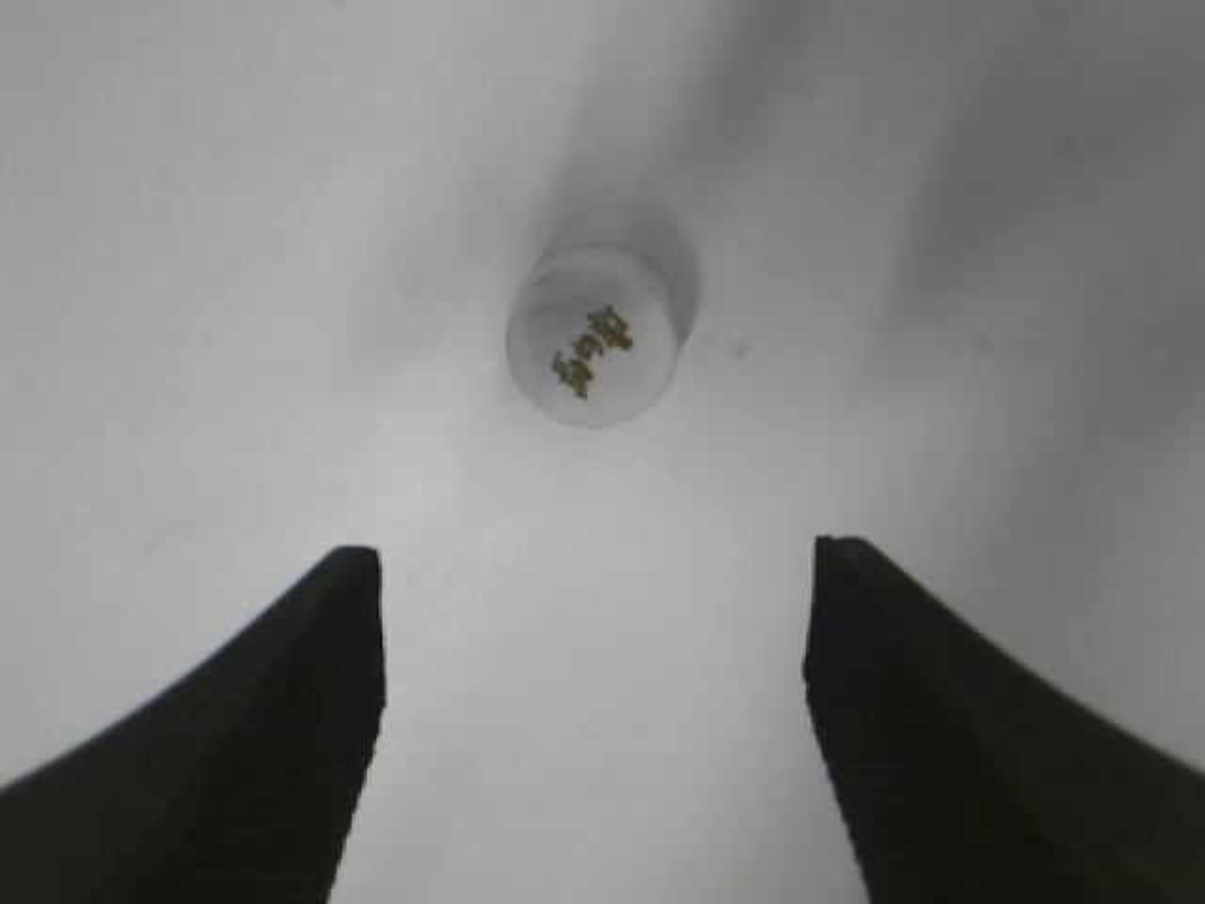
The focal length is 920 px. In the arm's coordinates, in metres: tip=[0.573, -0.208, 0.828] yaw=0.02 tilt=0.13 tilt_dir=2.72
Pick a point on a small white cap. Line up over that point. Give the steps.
Small white cap: pixel (592, 334)
Spot straight below the gripper: (622, 470)
Error right in the picture ≈ -0.003 m
Error up in the picture ≈ 0.029 m
Picture right, in the arm's axes = (cos(yaw), sin(yaw)) = (cos(0.02), sin(0.02)) = (1.000, 0.020)
Picture up, in the arm's axes = (-sin(yaw), cos(yaw)) = (-0.020, 1.000)
Move = error right × picture right + error up × picture up = -0.003 × (1.000, 0.020) + 0.029 × (-0.020, 1.000) = (-0.004, 0.029) m
Target = tip + move = (0.573, -0.208) + (-0.004, 0.029) = (0.569, -0.179) m
Distance to move = √((-0.004)² + 0.029²) = 0.029 m
Lined up already (within 0.02 m)? 0.029 ≥ 0.02, so no
